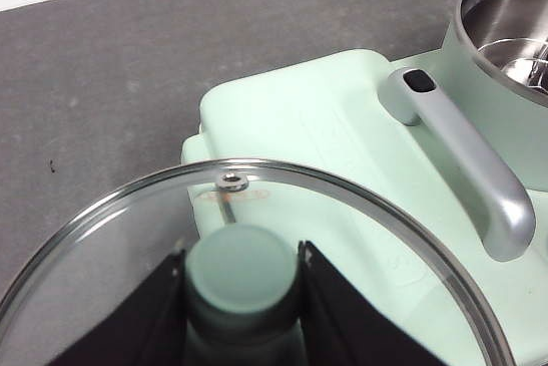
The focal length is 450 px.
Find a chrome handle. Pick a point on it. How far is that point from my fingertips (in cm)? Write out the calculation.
Where the fingertips would meet: pixel (246, 260), depth ≈ 12.3 cm
Chrome handle: pixel (410, 94), depth ≈ 30.5 cm
Ahead = object depth - fingertip depth = 30.5 - 12.3 = 18.2 cm
Right of the fingertips ≈ 11.1 cm
Down from the fingertips ≈ -6.7 cm
Straight-line distance = √(ahead² + right² + down²) = √(18.2² + 11.1² + (-6.7)²) = 22.3 cm
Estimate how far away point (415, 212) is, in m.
0.289
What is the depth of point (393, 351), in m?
0.073
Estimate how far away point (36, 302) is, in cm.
14.8
